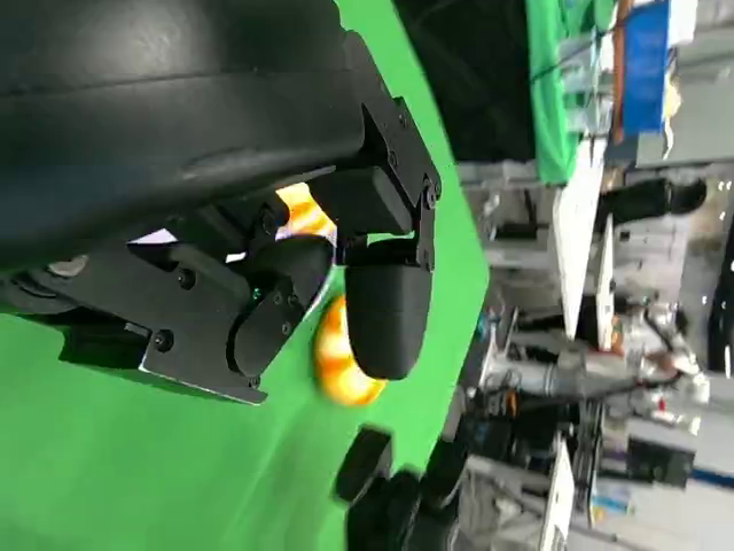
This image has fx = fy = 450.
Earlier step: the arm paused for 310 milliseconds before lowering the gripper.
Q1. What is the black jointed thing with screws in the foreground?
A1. It is a robotic gripper with finger-like parts.

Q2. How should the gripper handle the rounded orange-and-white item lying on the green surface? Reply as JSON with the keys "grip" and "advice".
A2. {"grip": "gentle", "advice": "Close the fingers slowly around its sides and avoid squeezing it hard, as it may be soft."}

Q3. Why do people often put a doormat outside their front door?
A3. A doormat lets people wipe dirt and water off their shoes before going inside.

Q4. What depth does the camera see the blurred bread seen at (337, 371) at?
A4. It's roughly 39.9 cm from the lens.

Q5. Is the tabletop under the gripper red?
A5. No, it isn't.

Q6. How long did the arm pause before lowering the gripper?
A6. The arm paused for 310 milliseconds.

